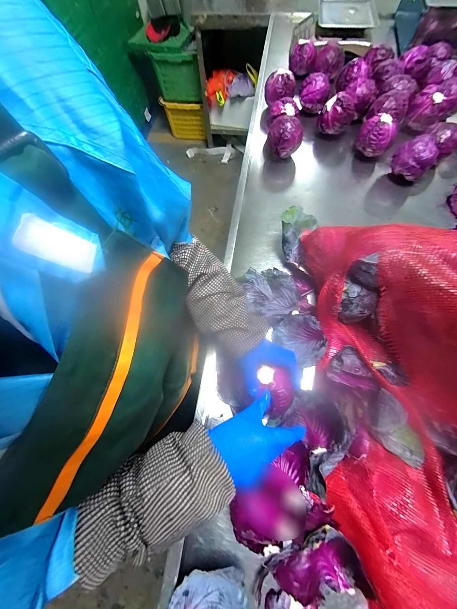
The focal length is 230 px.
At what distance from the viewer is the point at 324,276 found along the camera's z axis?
51.8cm

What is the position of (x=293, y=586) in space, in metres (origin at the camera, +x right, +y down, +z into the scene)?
(0.096, 0.415, 0.334)

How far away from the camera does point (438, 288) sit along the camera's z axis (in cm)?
34.9

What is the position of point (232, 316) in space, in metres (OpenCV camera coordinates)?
(0.006, 0.021, 0.379)

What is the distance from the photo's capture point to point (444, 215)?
25.33 inches

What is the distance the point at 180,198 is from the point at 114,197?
11.4 centimetres

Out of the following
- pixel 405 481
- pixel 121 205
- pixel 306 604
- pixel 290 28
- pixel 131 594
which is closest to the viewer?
pixel 121 205

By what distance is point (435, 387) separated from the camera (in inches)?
16.64

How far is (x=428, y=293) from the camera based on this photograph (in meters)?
0.362

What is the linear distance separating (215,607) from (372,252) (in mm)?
625

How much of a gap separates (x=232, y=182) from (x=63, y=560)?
2.083 metres

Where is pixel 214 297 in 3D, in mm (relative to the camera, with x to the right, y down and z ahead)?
(-23, -11, 371)

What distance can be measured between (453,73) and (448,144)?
1.105 feet

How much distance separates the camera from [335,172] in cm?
75.1

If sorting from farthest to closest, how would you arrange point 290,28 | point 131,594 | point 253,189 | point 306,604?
point 290,28 > point 131,594 > point 253,189 > point 306,604

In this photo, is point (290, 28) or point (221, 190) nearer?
point (290, 28)

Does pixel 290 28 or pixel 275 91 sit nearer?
pixel 275 91

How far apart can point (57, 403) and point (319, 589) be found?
48.1 cm

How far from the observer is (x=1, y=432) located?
0.141 meters

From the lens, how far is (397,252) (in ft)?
1.247

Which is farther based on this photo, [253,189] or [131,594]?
[131,594]

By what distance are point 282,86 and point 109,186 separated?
0.967 meters

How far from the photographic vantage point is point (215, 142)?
1939mm
